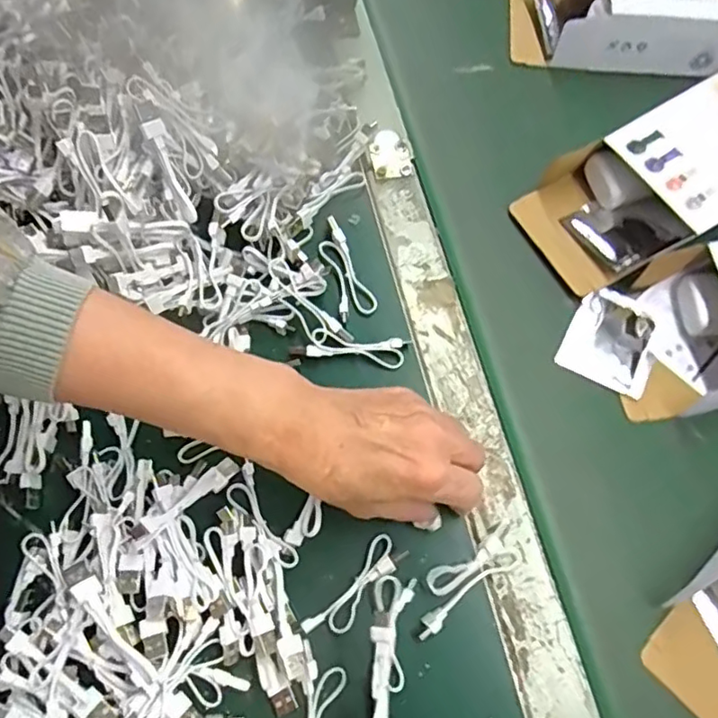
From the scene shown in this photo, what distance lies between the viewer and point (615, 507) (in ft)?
1.312

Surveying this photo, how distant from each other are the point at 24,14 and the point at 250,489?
34.4 centimetres

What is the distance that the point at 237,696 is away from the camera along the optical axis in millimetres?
336

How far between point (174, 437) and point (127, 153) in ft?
0.638

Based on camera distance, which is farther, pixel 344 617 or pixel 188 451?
pixel 188 451

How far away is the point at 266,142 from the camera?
0.403 meters

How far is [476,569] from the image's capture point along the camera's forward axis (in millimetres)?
362

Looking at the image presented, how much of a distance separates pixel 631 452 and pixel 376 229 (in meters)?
0.243

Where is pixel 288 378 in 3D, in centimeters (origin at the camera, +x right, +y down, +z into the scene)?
(-3.8, 1.0, 31.8)

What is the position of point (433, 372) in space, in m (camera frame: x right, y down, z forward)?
(0.052, 0.010, 0.420)

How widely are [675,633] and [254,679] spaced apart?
259 mm

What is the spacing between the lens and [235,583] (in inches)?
13.82

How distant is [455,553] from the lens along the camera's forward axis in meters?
0.374

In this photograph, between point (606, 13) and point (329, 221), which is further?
point (606, 13)

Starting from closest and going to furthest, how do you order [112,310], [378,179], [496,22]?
[112,310] → [378,179] → [496,22]

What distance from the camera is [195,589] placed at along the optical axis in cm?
33.5

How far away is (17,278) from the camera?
26.7cm

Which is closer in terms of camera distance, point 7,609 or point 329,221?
point 7,609

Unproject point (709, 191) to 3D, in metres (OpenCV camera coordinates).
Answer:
(0.242, -0.116, 0.419)

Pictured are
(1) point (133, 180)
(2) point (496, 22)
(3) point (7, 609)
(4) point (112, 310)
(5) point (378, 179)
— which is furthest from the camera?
(2) point (496, 22)

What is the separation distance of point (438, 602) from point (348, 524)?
2.84 inches

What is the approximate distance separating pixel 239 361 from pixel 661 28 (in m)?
0.440

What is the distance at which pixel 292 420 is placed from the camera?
302 mm
